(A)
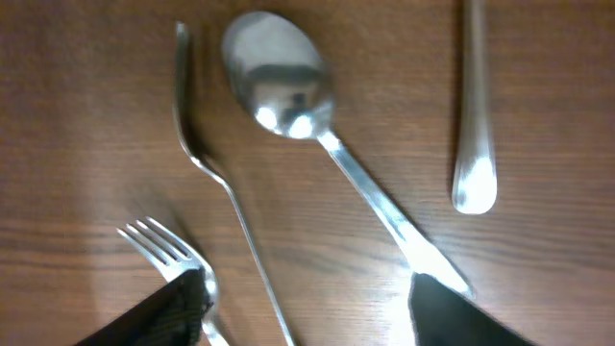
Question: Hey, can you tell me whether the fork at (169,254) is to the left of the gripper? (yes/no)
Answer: yes

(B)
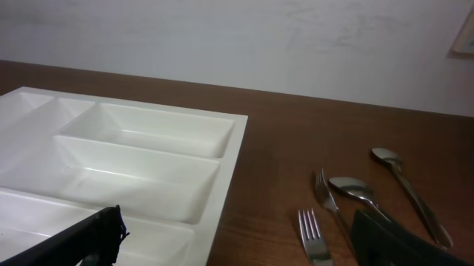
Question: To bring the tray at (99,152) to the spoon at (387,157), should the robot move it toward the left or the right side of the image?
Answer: right

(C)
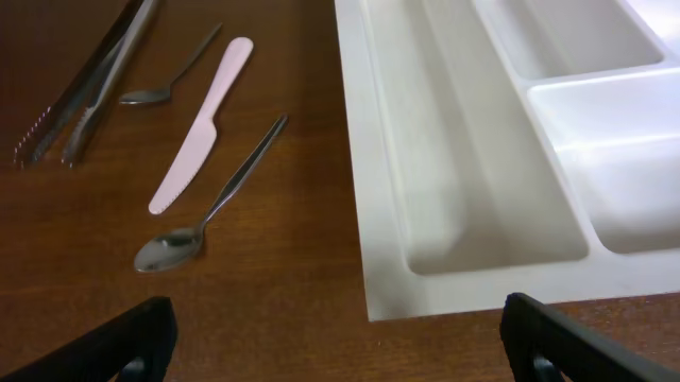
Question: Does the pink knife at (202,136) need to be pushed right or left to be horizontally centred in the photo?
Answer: right

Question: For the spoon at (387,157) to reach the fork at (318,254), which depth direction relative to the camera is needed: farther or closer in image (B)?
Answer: closer

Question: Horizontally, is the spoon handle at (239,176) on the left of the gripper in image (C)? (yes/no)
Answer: yes

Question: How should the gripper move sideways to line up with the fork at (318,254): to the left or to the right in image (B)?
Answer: right

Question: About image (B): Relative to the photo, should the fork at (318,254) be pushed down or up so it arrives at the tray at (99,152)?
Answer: up

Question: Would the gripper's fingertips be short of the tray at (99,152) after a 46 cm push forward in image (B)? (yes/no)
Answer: no

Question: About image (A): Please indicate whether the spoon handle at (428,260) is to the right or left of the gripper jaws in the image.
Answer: right

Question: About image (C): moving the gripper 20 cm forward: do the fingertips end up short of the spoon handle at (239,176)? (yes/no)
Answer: no

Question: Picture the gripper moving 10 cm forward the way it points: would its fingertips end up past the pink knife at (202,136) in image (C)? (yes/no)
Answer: no

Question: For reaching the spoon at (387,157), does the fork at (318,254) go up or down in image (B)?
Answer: up

